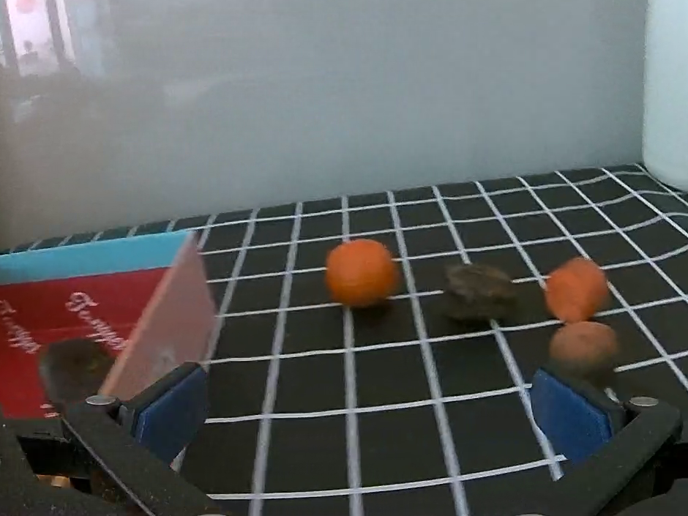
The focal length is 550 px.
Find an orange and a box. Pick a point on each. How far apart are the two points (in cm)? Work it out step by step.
Orange: at (362, 269), depth ≈ 29.7 cm
Box: at (167, 302), depth ≈ 23.7 cm
Difference across the image ≈ 8.9 cm
Depth difference = 29.7 − 23.7 = 6.0 cm
Total distance = √(difference across the image² + depth difference²) = √(8.9² + 6.0²) = 10.7 cm
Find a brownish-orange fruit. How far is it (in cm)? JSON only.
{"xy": [574, 293], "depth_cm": 26.5}
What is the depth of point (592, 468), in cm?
7.4
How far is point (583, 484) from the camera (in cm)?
7.0
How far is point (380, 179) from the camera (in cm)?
49.9
